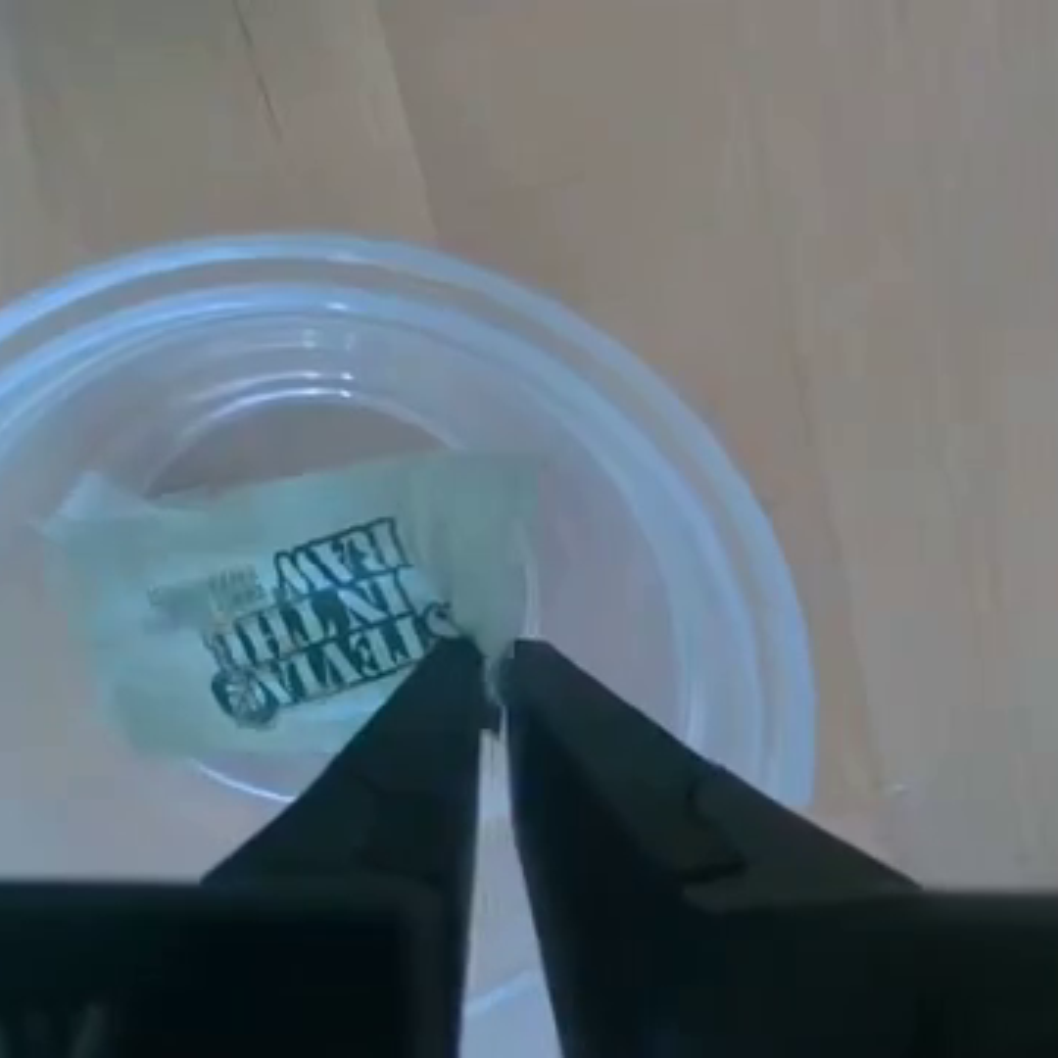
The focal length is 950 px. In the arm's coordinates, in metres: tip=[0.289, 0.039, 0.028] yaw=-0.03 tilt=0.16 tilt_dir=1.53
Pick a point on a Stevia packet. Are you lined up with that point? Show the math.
Stevia packet: at (295, 612)
Going straight down, the gripper lands at: (465, 605)
Offset right in the image ≈ -0.025 m
Offset up in the image ≈ 0.002 m
Image right, in the arm's axes = (cos(yaw), sin(yaw)) = (cos(-0.03), sin(-0.03)) = (1.000, -0.030)
Image up, in the arm's axes = (-sin(yaw), cos(yaw)) = (0.030, 1.000)
Move = offset right · image right + offset up · image up = -0.025 · (1.000, -0.030) + 0.002 · (0.030, 1.000) = (-0.025, 0.003) m
Goal = tip + move = (0.289, 0.039) + (-0.025, 0.003) = (0.264, 0.042) m
Length of the move = √((-0.025)² + 0.003²) = 0.025 m
Lined up (within 0.02 m)? 0.025 ≥ 0.02, so no
